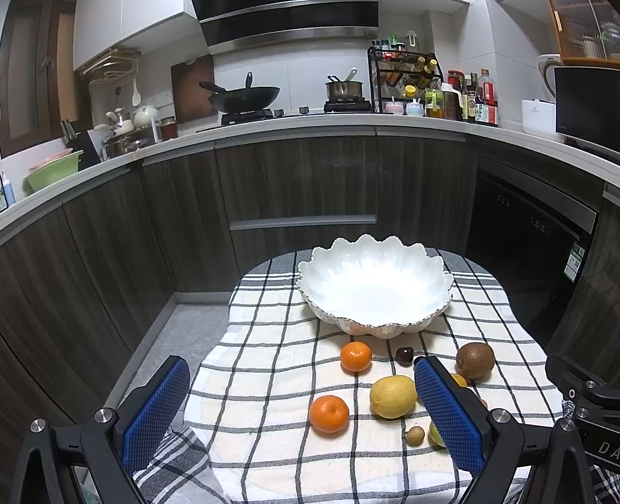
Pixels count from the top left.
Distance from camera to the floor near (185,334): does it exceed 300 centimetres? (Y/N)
N
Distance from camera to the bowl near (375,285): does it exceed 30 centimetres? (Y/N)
Y
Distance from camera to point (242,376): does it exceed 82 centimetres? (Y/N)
N
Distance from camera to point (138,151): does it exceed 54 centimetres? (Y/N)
Y
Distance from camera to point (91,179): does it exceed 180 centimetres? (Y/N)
N
